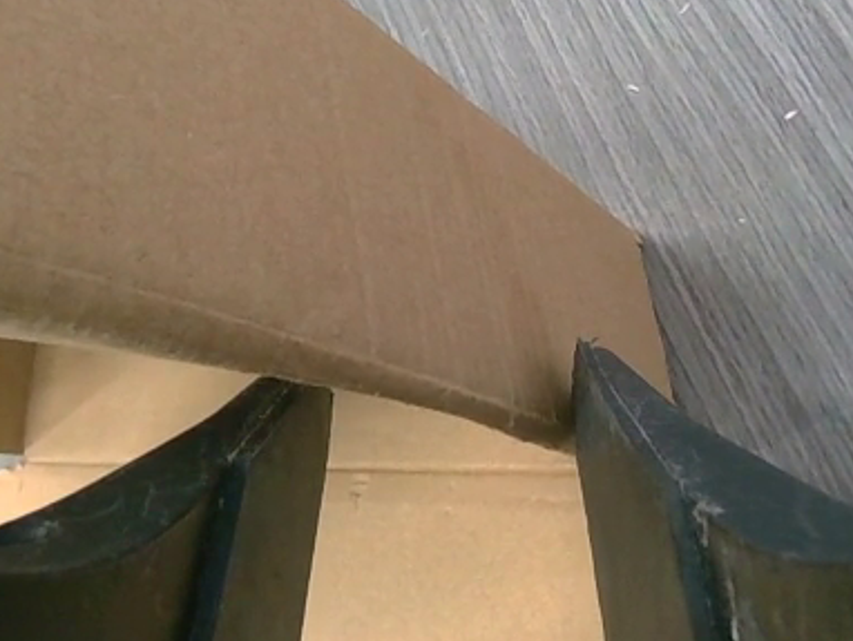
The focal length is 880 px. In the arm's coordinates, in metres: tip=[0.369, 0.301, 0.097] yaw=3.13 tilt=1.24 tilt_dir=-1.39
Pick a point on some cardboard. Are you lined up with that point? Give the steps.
Cardboard: pixel (63, 115)
Going straight down, the gripper lands at: (444, 358)
Error right in the picture ≈ 0.006 m (measured in the arm's xy plane; from this camera angle, the point appears left of the landing spot)
Error up in the picture ≈ 0.009 m
Picture right, in the arm's axes = (cos(yaw), sin(yaw)) = (cos(3.13), sin(3.13)) = (-1.000, 0.012)
Picture up, in the arm's axes = (-sin(yaw), cos(yaw)) = (-0.012, -1.000)
Move = error right · picture right + error up · picture up = 0.006 · (-1.000, 0.012) + 0.009 · (-0.012, -1.000) = (-0.006, -0.009) m
Target = tip + move = (0.369, 0.301) + (-0.006, -0.009) = (0.363, 0.292) m
Distance to move = √((-0.006)² + (-0.009)²) = 0.011 m
Lined up (within 0.02 m)? 0.011 < 0.02, so yes
